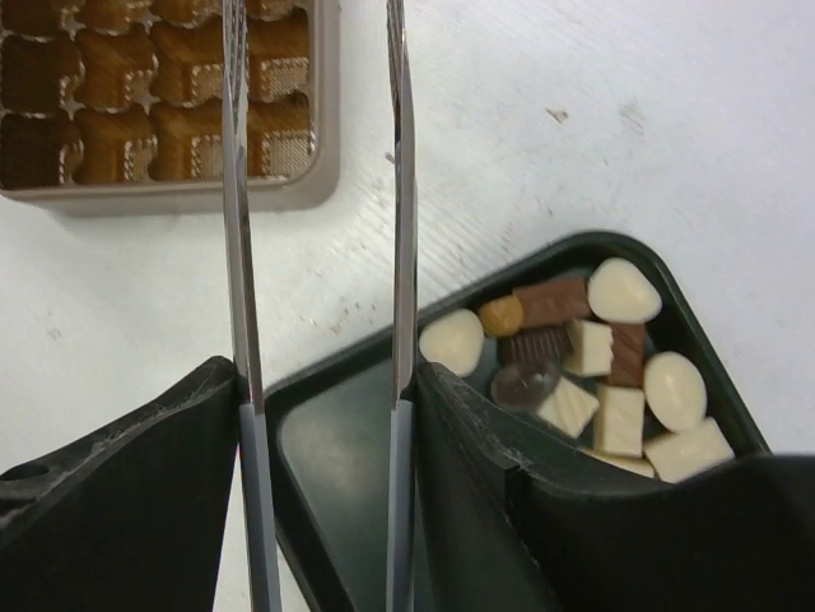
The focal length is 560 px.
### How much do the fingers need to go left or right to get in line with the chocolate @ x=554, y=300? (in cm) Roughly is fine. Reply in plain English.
12 centimetres right, roughly.

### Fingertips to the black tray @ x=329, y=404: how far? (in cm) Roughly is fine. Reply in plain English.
Something like 17 centimetres.

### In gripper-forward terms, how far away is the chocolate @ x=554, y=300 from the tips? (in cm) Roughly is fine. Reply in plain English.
Roughly 10 centimetres ahead of the tips.

